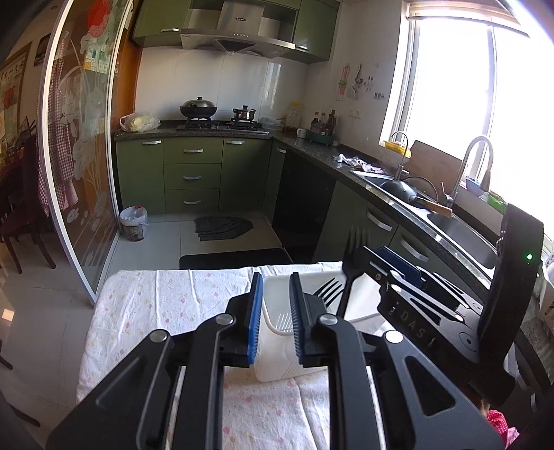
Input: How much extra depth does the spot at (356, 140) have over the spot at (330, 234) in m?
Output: 0.46 meters behind.
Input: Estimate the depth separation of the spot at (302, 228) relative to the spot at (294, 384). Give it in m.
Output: Roughly 1.09 meters farther from the camera.
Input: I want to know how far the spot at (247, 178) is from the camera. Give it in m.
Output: Close to 1.80 meters.
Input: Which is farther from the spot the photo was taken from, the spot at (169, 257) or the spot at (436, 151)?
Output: The spot at (169, 257) is farther.
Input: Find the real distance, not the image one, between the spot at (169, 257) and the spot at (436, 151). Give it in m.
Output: My estimate is 1.88 meters.
